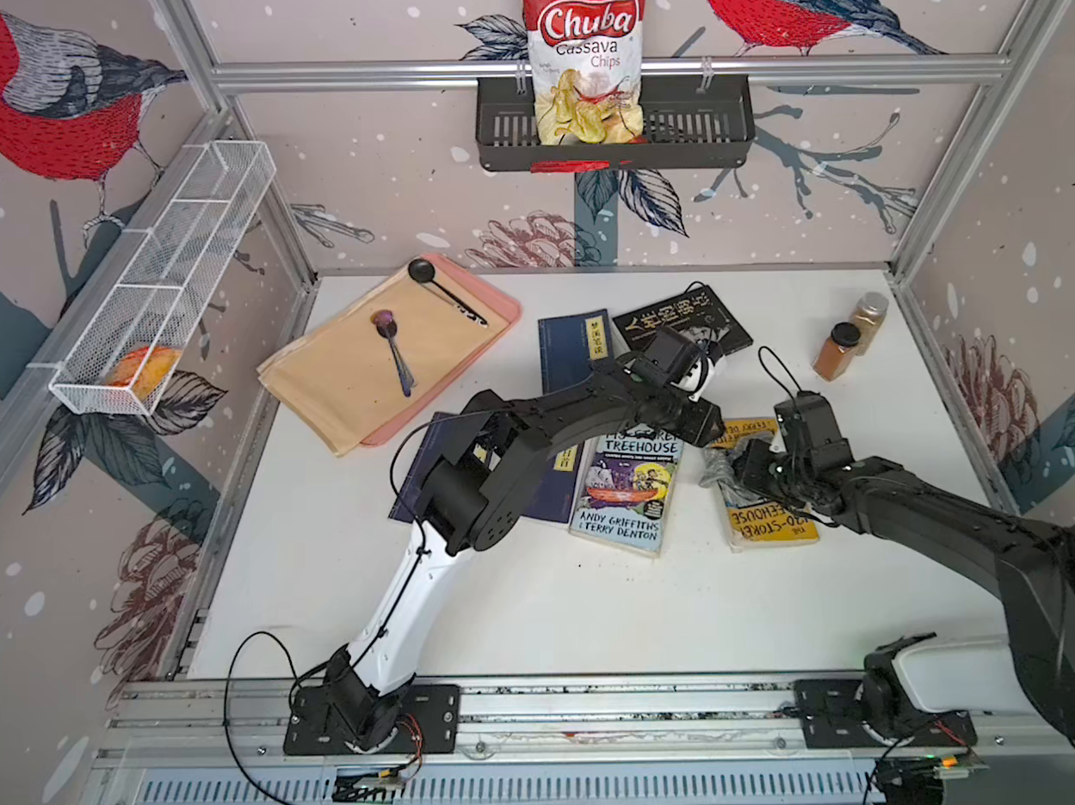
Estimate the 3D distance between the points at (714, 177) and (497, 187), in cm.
39.9
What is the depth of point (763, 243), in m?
1.238
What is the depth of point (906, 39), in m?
0.948
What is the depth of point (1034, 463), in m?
0.940
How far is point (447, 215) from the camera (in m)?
1.202
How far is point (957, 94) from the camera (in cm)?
102.9
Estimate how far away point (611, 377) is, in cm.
75.1
